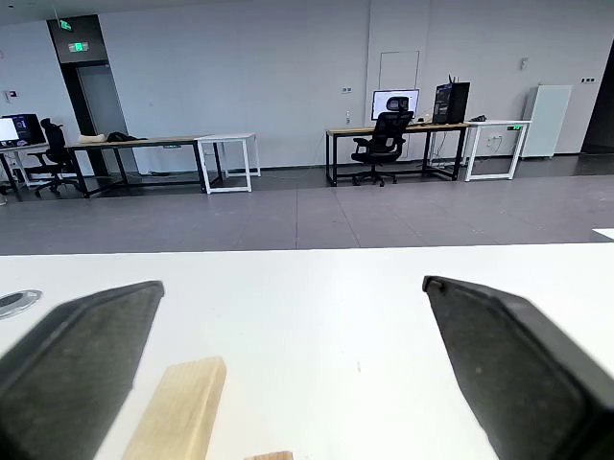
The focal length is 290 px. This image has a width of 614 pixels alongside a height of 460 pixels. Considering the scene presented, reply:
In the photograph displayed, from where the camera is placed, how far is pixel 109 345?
0.07m

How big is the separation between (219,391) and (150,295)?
16.2 centimetres

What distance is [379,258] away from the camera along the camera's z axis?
1.399 ft

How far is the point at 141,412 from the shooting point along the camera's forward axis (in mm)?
226

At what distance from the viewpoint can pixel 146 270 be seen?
43.2cm

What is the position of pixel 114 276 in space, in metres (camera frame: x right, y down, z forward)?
(-0.275, 0.038, 0.421)

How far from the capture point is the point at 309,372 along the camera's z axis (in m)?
0.25

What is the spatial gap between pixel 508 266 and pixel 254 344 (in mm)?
348

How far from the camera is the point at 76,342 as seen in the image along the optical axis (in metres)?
0.06

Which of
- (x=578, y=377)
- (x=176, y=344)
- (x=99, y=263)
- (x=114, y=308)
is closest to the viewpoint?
(x=578, y=377)

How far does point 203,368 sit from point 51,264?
0.41 m

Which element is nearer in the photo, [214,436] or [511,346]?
[511,346]

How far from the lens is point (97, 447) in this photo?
6.5 centimetres

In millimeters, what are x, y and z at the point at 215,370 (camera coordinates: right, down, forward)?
(-69, 93, 225)

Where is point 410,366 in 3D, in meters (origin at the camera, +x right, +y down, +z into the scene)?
(0.091, 0.101, 0.253)

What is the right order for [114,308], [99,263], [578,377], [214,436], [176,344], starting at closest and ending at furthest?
1. [578,377]
2. [114,308]
3. [214,436]
4. [176,344]
5. [99,263]

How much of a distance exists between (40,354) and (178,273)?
38.9 cm

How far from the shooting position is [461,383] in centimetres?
7.8

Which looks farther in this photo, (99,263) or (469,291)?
(99,263)

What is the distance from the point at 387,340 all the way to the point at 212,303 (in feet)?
0.67

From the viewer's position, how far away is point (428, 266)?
1.310 feet

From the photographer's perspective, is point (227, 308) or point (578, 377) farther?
point (227, 308)

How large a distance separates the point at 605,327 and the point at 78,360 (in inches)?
16.63
